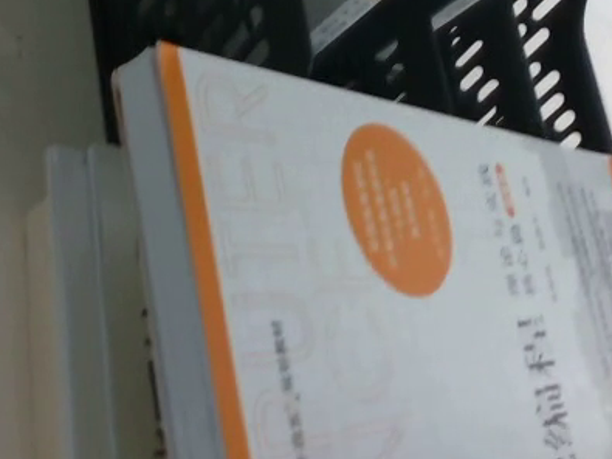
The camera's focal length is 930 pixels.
| the spot at [104, 129]/the spot at [581, 101] farther from lens | the spot at [581, 101] |
| true distance the spot at [13, 72] to the spot at [104, 129] | 4.2 centimeters |
| the spot at [25, 210] depth from viewpoint | 34.3 centimeters |
| the spot at [13, 72] distance from viewpoint | 36.2 centimeters |
| the spot at [55, 132] depth | 36.6 centimeters |
